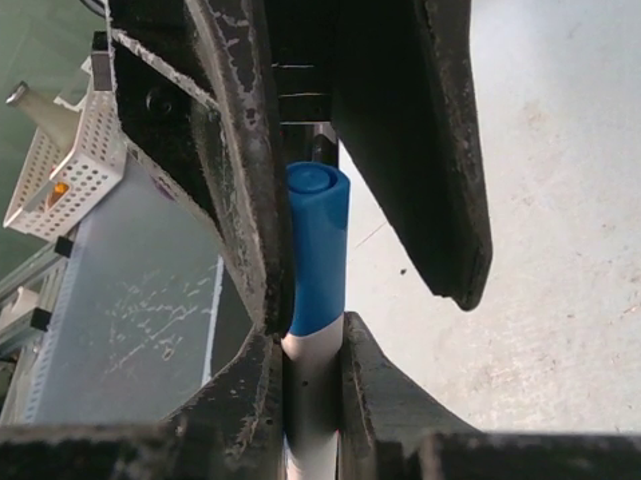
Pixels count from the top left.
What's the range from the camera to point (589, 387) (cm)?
27.7 cm or so.

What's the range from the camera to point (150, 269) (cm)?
65.2 cm or so.

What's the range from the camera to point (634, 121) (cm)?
32.5 cm or so.

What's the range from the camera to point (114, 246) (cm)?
75.7 cm or so.

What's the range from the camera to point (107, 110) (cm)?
90.4 cm or so.

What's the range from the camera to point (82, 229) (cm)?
87.3 cm or so.

